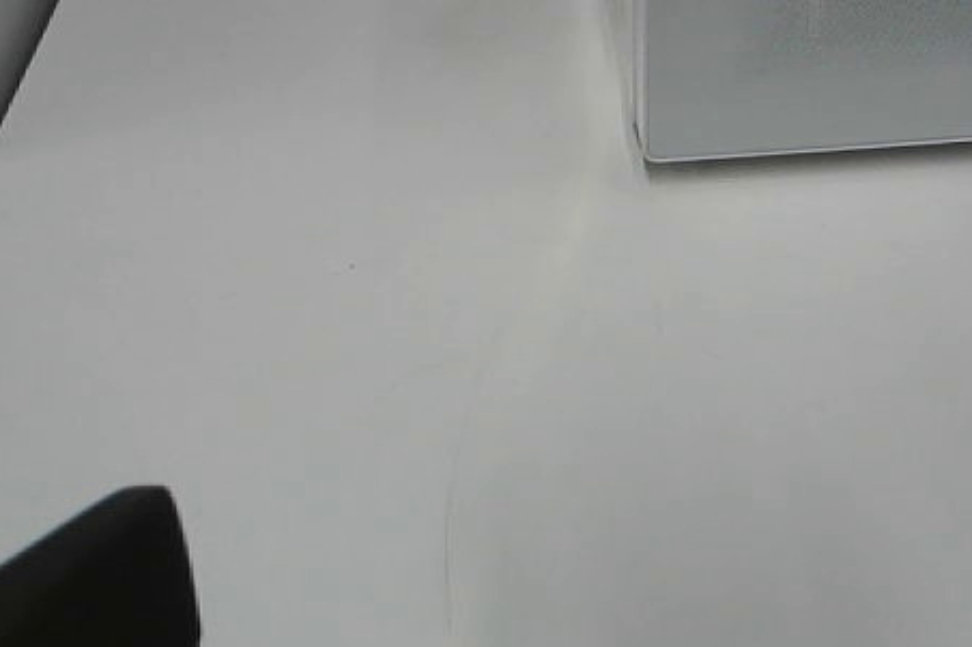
### The microwave at (809, 7): lateral and vertical shift needed to align the TCP (cm)?
9.2 to the right, 4.0 up

### If the gripper moves 30 centimeters in the direction it points, is it still short of the microwave at (809, 7), or not?
yes

